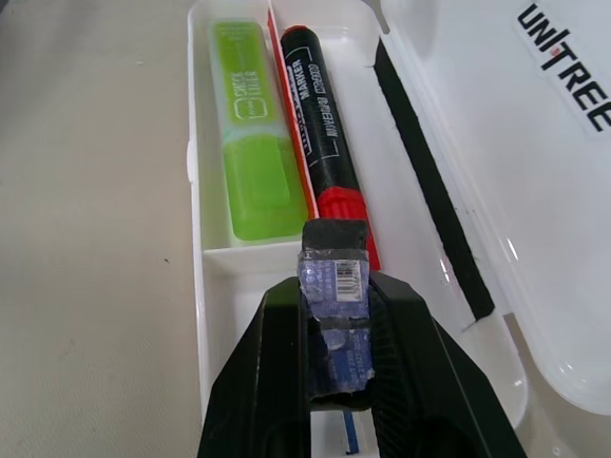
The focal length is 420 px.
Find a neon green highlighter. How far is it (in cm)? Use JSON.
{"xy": [267, 203], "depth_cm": 13.9}
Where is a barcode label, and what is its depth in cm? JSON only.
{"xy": [349, 285], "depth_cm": 9.0}
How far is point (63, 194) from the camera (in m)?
0.160
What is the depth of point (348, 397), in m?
0.080
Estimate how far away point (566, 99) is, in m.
0.114
